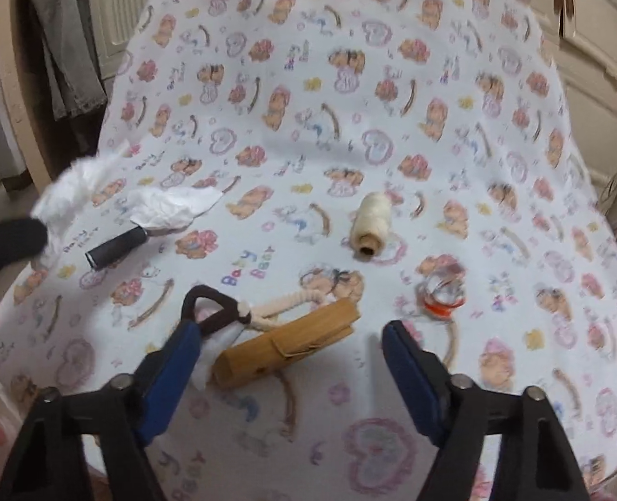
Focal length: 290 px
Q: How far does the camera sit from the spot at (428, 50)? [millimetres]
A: 227 mm
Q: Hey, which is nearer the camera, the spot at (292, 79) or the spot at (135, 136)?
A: the spot at (292, 79)
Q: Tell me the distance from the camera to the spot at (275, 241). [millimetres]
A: 193 mm
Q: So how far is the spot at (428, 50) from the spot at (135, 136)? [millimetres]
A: 367 mm
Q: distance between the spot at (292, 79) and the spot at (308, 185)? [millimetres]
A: 123 mm
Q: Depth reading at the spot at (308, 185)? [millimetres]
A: 245 mm
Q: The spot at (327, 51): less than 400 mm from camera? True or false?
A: true
